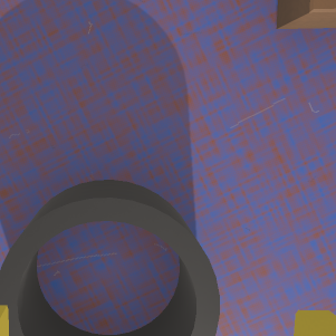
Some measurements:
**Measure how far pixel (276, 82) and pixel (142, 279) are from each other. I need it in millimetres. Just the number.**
121

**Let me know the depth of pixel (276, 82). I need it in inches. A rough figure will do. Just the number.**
9

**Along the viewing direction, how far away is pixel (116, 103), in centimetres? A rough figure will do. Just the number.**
22

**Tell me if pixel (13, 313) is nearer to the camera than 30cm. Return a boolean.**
True

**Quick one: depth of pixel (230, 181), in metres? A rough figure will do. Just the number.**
0.23

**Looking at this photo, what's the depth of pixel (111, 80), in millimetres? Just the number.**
218

